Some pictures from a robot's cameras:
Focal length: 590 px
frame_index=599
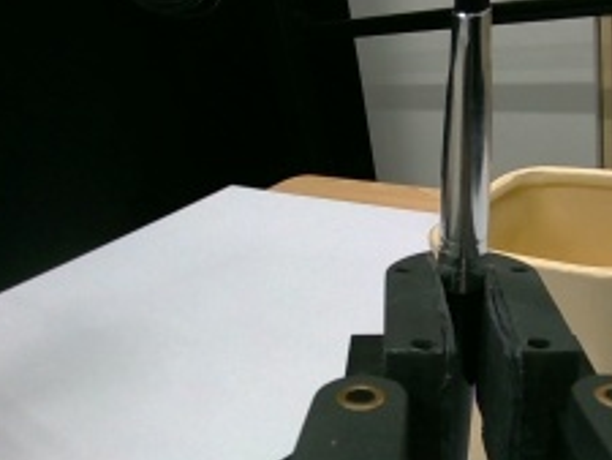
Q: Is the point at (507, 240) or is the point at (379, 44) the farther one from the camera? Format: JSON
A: {"value": "point at (379, 44)"}
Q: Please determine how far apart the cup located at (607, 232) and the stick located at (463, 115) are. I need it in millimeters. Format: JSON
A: {"value_mm": 168}
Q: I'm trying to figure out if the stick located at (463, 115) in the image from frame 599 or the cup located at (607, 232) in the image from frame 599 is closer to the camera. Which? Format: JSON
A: {"value": "stick"}
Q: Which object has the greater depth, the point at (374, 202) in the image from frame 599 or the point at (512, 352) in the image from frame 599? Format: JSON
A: {"value": "point at (374, 202) in the image from frame 599"}
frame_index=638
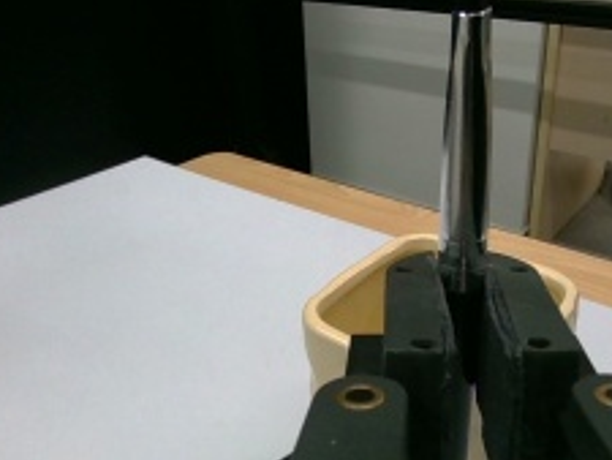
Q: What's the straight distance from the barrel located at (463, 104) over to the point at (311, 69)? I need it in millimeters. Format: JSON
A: {"value_mm": 1793}
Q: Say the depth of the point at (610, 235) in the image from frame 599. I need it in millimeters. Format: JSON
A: {"value_mm": 224}
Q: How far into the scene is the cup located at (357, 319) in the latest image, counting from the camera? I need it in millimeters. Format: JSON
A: {"value_mm": 231}
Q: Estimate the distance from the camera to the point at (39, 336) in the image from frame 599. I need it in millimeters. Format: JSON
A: {"value_mm": 460}
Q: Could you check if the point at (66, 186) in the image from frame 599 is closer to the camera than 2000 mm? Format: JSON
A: {"value": true}
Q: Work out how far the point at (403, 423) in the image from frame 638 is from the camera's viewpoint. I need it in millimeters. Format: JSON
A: {"value_mm": 63}
